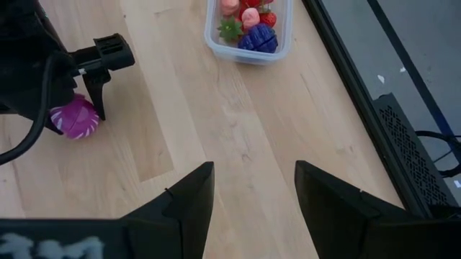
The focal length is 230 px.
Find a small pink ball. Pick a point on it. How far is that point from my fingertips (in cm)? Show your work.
Where the fingertips would meet: pixel (254, 170), depth ≈ 10.9 cm
Small pink ball: pixel (250, 15), depth ≈ 34.1 cm
Ahead = object depth − fingertip depth = 34.1 − 10.9 = 23.2 cm
Right of the fingertips ≈ 1.6 cm
Down from the fingertips ≈ -18.9 cm
Straight-line distance = √(ahead² + right² + down²) = √(23.2² + 1.6² + (-18.9)²) = 30.0 cm
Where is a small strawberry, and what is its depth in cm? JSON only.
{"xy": [268, 17], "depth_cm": 36.5}
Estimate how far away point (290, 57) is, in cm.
38.2
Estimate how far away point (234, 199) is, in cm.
32.0
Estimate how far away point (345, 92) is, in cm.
37.9
